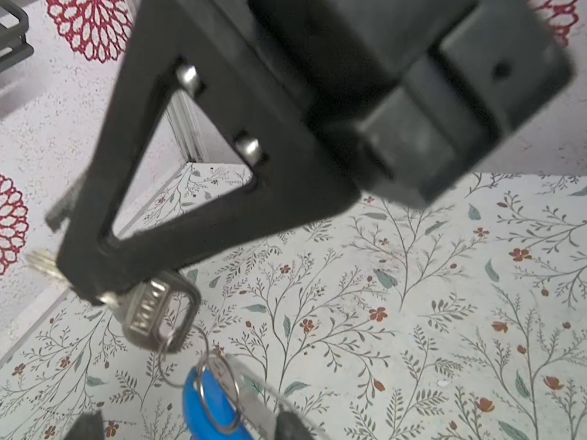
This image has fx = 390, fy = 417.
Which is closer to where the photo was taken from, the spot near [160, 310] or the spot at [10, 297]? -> spot near [160, 310]
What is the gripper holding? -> It seems to be holding a small metal piece with wire rings and a blue tag-like item hanging from it.
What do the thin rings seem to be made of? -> Metal wire
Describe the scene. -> A black gripper finger fills much of the view above a white surface printed with leafy branches and small orange-red flowers. Metal rings and a bright blue item hang near its tip. Behind are pale walls with red lacy patterns.
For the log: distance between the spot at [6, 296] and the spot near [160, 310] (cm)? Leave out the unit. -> 58.3
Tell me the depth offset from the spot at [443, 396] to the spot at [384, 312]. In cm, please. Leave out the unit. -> 7.5
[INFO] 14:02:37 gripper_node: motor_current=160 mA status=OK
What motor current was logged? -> 160 mA
